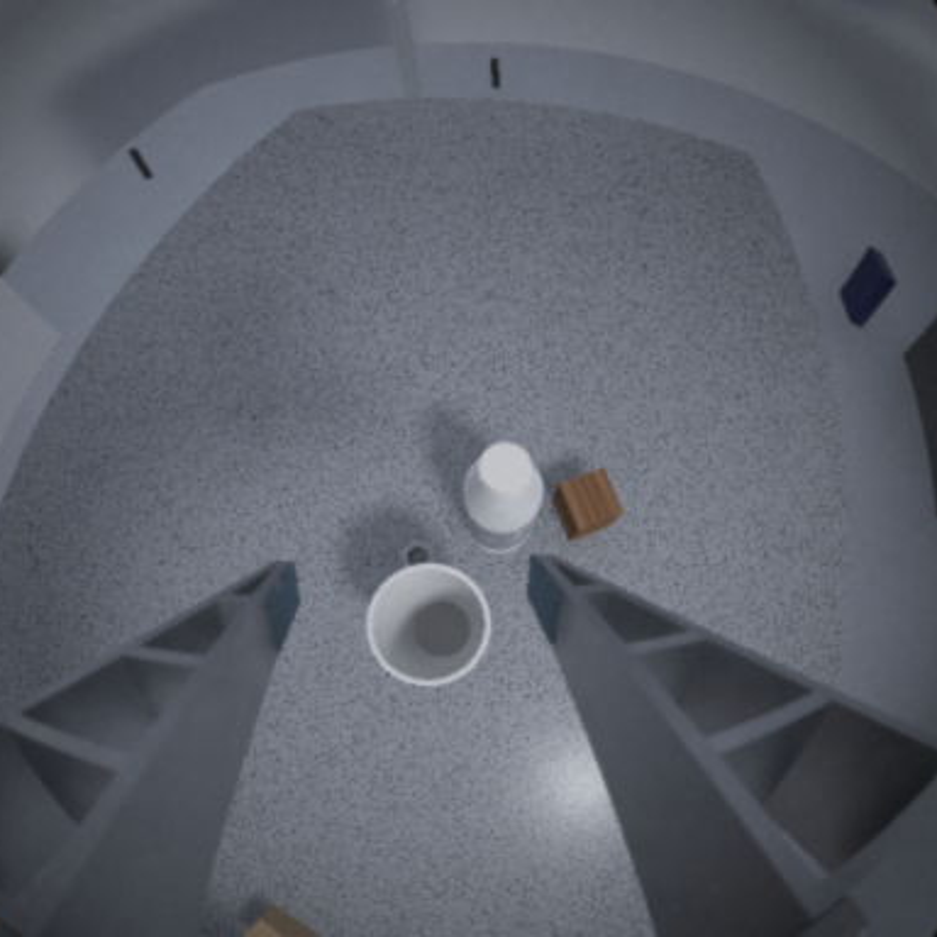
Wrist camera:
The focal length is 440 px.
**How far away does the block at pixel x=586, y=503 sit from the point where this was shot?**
30.1 cm

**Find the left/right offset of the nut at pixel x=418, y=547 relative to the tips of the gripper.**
right 0.7 cm

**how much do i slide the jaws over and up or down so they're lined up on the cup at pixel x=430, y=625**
right 1.6 cm, then down 14.0 cm

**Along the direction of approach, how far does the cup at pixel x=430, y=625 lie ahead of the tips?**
18.4 cm

